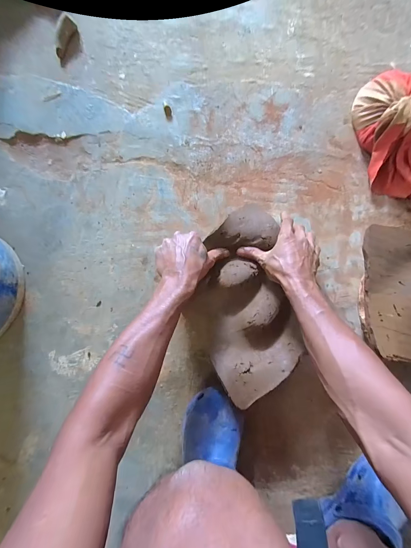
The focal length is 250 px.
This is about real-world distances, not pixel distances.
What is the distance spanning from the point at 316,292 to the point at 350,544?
397mm

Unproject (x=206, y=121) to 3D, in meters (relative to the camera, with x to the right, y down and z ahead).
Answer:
(0.002, -0.358, 0.592)

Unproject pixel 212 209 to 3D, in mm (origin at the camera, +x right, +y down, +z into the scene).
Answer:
(15, -147, 576)

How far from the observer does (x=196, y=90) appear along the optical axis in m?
0.59

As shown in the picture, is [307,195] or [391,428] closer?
[391,428]

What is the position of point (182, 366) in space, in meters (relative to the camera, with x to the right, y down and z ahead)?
(-0.050, 0.195, 0.533)

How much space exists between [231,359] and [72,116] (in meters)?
0.65

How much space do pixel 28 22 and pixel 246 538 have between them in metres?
1.00

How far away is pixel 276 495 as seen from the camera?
502 millimetres

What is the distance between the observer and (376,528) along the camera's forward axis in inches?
15.58

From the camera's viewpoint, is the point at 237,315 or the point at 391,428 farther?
the point at 237,315

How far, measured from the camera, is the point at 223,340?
0.50 metres

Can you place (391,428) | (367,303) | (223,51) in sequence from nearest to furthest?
(391,428) → (367,303) → (223,51)

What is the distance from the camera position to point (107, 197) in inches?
22.72

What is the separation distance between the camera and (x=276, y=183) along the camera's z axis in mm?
580

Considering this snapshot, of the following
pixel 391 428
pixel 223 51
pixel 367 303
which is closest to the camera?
pixel 391 428

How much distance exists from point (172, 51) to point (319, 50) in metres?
0.35

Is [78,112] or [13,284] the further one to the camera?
[78,112]

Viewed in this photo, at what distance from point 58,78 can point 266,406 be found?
0.88 metres

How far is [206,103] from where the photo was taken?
1.949 feet

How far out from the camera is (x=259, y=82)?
0.60 metres

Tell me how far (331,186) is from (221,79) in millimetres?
362

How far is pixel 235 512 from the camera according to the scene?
0.14 m
